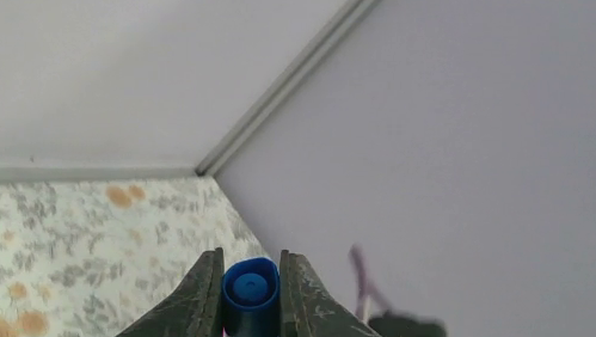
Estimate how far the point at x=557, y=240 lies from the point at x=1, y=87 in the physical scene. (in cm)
71 cm
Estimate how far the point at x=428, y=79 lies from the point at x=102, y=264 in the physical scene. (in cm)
54 cm
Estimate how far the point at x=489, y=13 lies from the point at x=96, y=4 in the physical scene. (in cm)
54 cm
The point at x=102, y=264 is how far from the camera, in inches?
23 in
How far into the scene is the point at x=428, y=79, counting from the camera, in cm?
80 cm
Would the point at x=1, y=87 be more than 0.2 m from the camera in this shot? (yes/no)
yes
